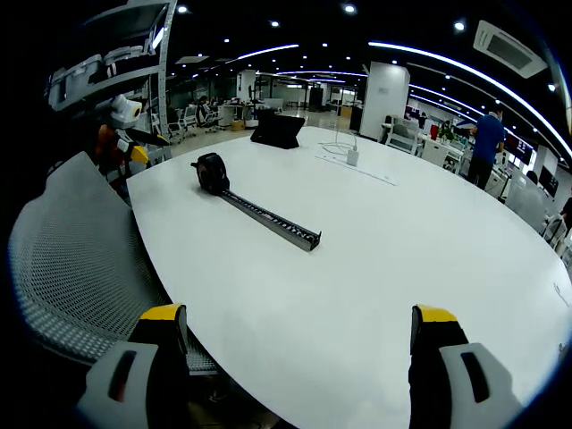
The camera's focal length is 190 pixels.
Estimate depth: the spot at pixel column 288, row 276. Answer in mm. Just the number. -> 245
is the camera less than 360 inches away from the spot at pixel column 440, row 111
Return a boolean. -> True
